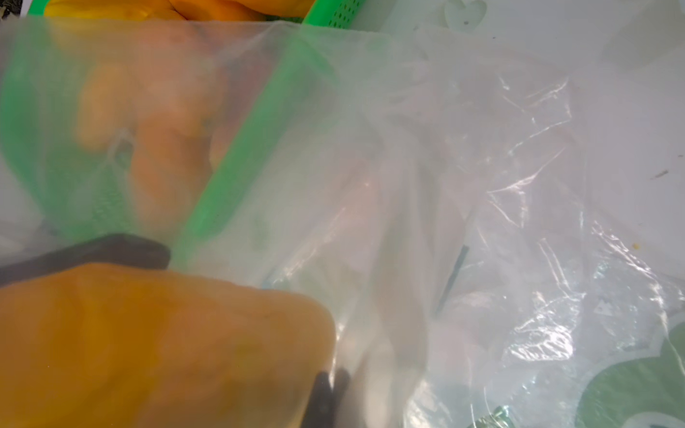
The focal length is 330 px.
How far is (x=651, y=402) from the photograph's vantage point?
0.793ft

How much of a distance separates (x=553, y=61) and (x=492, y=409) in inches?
10.23

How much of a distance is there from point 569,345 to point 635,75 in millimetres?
191

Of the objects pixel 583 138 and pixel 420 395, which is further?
pixel 420 395

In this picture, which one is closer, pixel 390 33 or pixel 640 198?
pixel 640 198

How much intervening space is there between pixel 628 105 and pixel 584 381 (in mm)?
192

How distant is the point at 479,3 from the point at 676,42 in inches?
5.33

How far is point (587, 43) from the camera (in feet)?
0.810

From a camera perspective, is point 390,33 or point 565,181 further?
point 390,33

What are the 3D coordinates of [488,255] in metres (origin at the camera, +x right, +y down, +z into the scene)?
(0.116, 0.031, 0.267)

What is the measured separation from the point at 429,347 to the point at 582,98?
0.217 metres

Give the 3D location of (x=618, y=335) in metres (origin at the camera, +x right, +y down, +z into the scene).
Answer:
(0.199, 0.081, 0.247)

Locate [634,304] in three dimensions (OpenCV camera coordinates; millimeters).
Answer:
(209, 60, 244)

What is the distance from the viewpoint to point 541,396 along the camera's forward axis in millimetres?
262

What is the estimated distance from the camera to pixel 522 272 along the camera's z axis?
0.857 feet

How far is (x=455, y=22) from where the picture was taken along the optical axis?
27.2cm

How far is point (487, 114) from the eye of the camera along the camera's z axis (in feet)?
0.864

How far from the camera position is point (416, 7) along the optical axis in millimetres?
280

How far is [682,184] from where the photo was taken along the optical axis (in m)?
0.235

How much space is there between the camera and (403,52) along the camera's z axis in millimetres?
281

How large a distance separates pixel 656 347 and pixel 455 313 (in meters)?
0.133
